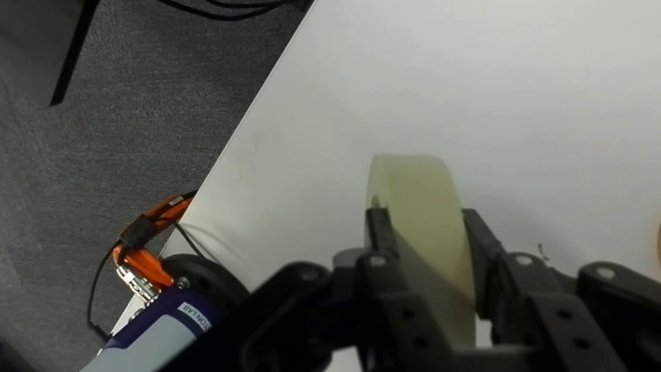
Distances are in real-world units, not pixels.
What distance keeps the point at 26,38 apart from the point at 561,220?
0.480 m

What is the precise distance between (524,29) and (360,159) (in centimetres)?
15.9

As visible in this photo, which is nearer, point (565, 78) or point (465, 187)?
point (565, 78)

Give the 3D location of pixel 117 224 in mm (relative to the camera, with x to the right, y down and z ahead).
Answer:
(-778, 141, 1744)

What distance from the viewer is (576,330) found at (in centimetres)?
9.3

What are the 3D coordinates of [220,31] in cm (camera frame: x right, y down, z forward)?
(-28.7, -40.4, 124.2)

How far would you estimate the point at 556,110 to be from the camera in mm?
330

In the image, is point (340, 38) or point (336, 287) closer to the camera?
point (336, 287)

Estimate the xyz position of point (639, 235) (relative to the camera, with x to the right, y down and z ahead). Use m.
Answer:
(0.222, 0.036, 0.344)

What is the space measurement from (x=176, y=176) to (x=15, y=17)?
1.133 metres

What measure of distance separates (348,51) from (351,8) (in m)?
0.032

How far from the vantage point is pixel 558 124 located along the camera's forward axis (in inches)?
13.13

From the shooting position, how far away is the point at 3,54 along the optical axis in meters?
0.454

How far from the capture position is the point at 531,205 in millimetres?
365

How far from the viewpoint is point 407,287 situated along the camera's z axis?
115mm

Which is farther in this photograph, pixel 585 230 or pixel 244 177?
pixel 244 177

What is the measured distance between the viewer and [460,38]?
1.096ft

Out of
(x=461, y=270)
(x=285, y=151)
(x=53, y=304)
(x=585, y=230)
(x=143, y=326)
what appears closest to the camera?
(x=461, y=270)

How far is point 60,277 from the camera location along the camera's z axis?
203.0 cm

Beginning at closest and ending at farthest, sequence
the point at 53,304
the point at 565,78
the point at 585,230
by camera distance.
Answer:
1. the point at 565,78
2. the point at 585,230
3. the point at 53,304

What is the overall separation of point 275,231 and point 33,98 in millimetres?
263

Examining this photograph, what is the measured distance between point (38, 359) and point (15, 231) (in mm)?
805

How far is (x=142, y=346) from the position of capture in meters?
0.467
